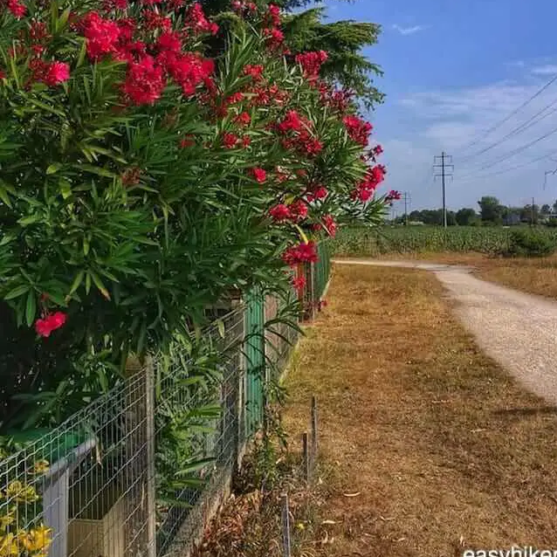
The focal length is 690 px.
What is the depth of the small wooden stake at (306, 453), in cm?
437.5
